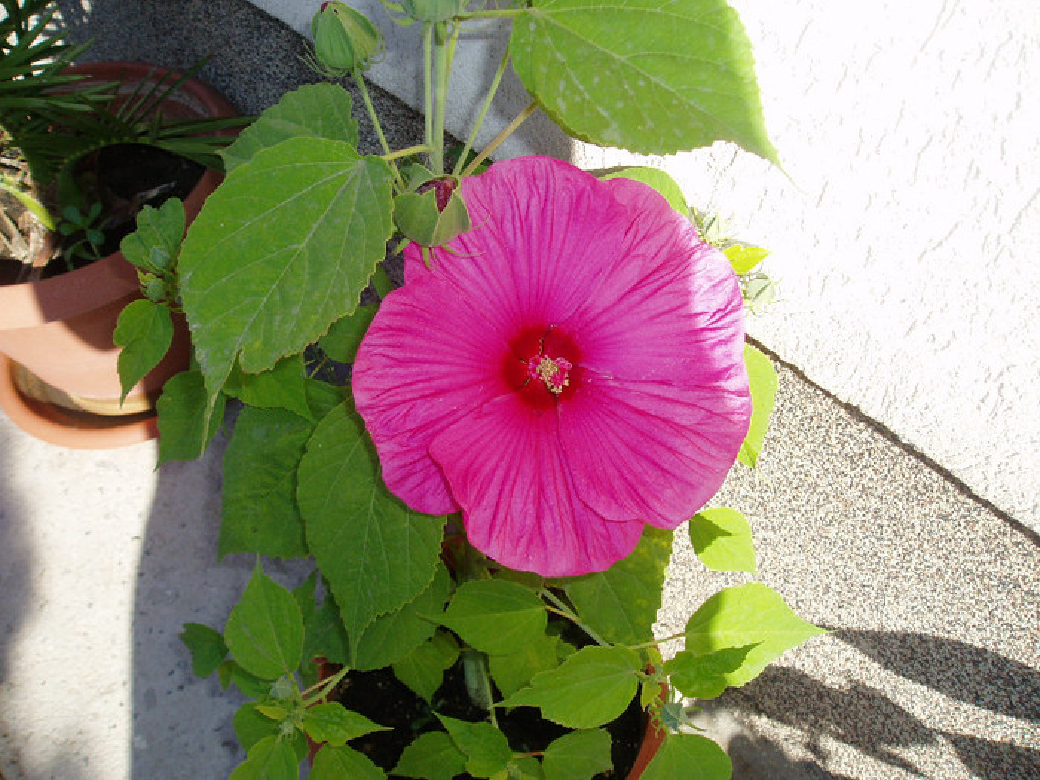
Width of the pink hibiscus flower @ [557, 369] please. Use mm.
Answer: ~210 mm
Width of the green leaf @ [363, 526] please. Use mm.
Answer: ~82 mm
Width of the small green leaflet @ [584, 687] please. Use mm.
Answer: ~45 mm
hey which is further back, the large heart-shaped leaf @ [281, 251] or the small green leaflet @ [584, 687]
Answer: the small green leaflet
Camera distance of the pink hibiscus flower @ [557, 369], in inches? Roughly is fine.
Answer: ~24 in
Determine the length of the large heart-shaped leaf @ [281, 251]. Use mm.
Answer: ~127 mm
